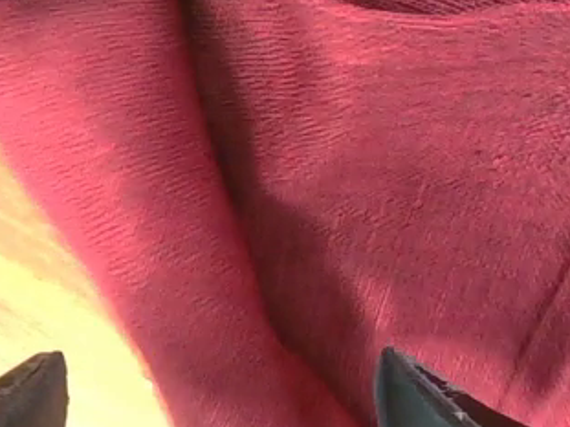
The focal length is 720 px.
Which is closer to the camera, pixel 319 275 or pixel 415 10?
pixel 415 10

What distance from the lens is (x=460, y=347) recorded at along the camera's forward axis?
16.0cm

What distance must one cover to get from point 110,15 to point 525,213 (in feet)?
0.275

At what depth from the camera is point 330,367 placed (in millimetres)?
176

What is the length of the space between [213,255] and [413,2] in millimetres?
61

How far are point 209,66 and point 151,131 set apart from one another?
0.77 inches

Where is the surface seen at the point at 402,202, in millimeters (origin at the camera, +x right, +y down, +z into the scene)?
(23, -2, 147)

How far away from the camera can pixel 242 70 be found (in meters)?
0.144

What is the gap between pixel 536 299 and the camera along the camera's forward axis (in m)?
0.147

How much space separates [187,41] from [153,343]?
0.062m

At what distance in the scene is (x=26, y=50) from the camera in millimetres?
127

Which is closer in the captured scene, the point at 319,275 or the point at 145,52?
the point at 145,52

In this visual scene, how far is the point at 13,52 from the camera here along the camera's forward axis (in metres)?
0.127

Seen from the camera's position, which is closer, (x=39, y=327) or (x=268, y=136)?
(x=268, y=136)

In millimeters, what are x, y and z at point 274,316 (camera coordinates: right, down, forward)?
(-3, 25, 176)

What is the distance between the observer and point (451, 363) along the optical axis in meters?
0.164

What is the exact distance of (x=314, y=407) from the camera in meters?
0.164

